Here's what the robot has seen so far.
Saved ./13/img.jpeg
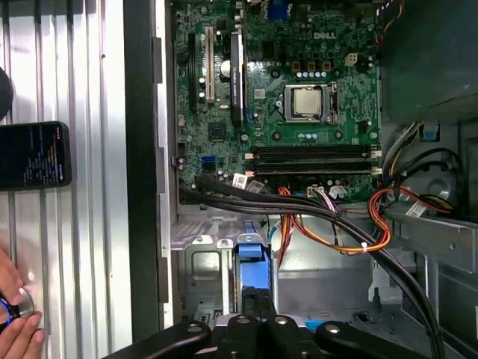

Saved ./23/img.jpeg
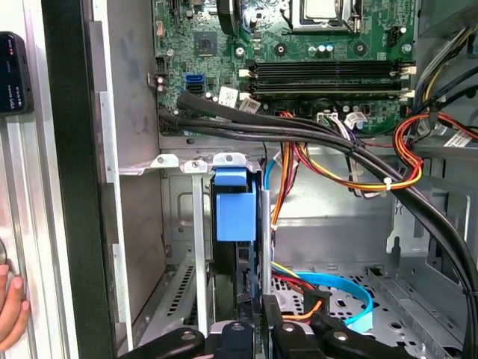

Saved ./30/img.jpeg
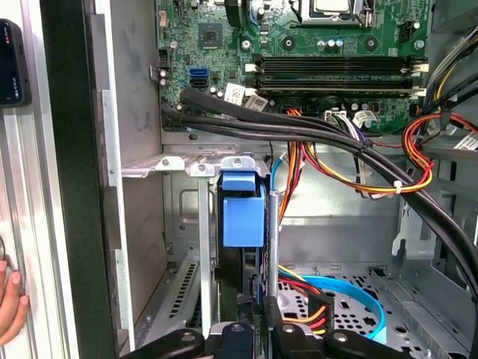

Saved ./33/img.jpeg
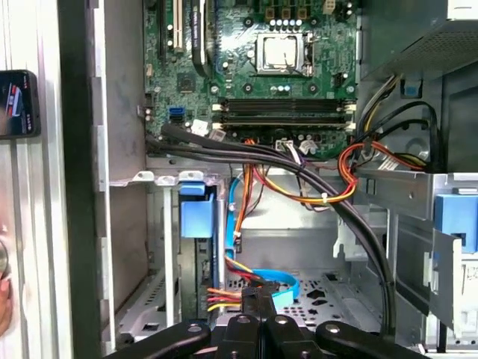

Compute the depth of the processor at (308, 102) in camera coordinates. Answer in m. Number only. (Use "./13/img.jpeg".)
0.350
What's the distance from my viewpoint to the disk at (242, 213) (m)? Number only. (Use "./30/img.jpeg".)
0.152
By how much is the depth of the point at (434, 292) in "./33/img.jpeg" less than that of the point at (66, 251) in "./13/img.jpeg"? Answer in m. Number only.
0.170
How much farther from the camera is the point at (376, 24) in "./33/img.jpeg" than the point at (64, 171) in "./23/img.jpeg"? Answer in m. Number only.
0.166
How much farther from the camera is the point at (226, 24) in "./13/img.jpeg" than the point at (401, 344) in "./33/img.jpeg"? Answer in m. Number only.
0.118
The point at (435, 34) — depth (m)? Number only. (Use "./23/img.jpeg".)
0.275
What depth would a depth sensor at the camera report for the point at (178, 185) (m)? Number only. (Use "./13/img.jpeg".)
0.351
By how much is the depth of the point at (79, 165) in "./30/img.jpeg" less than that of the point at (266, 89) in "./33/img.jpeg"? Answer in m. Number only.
0.208
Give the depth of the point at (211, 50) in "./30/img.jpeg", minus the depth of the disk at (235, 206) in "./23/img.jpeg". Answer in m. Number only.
0.112
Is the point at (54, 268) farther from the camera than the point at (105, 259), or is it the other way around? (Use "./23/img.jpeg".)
point at (54, 268)
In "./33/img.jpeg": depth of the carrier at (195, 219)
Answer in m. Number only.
0.211
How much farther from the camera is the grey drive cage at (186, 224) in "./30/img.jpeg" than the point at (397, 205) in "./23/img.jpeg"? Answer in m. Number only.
0.059
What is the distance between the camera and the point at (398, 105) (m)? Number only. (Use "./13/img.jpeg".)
0.330
